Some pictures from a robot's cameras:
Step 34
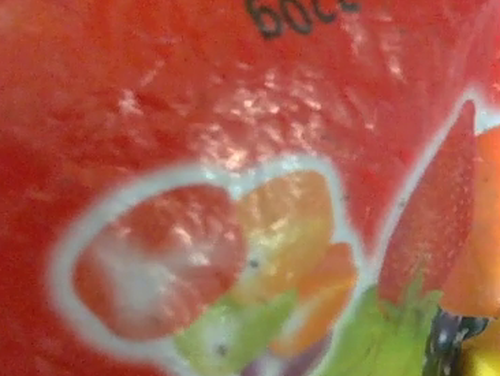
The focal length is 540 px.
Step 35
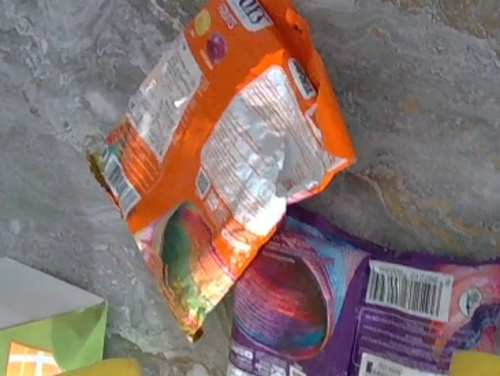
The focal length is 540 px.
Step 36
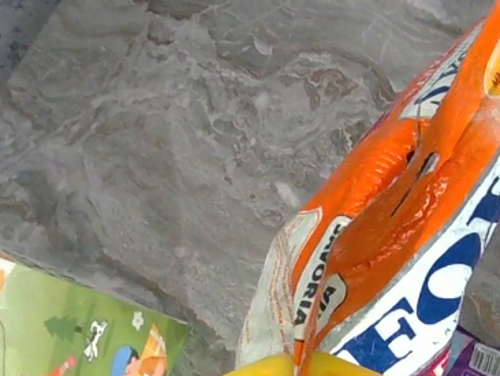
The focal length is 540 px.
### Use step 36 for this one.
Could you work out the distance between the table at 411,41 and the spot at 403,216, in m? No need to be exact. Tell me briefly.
~0.45 m

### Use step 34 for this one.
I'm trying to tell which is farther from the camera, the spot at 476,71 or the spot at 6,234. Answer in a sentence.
The spot at 476,71 lies farther out.

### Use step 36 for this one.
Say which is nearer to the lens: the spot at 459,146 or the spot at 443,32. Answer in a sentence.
That's the spot at 459,146.

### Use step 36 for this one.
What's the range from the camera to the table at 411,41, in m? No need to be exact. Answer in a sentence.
That's 0.51 m.

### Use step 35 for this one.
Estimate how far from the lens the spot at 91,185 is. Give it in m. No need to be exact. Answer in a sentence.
It's about 0.35 m away.

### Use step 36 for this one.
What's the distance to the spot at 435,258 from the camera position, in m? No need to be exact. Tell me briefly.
0.11 m, roughly.

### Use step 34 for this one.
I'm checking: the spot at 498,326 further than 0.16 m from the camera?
no

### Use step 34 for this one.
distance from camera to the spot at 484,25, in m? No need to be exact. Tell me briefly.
Around 0.07 m.

